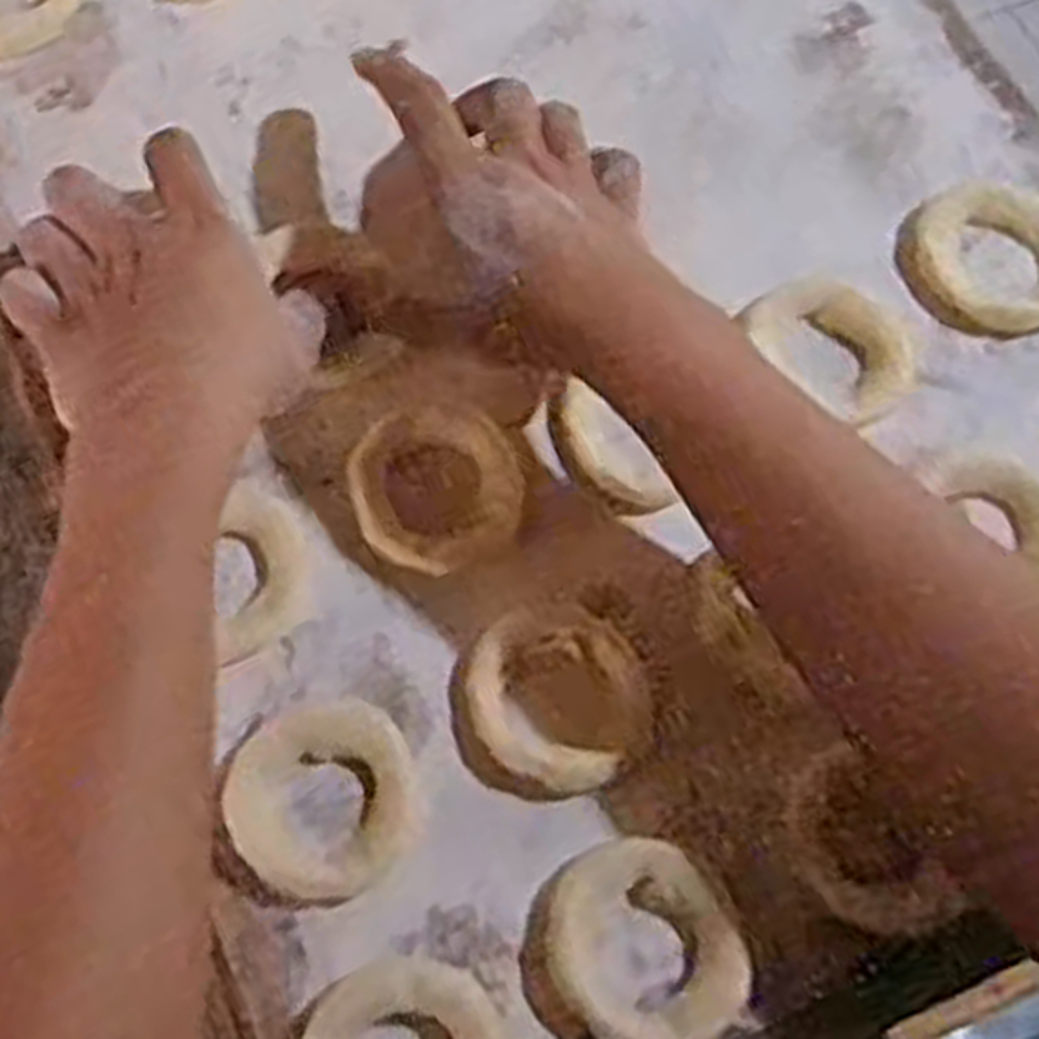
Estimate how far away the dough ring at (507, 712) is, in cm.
48.2
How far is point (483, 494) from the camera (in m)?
0.508
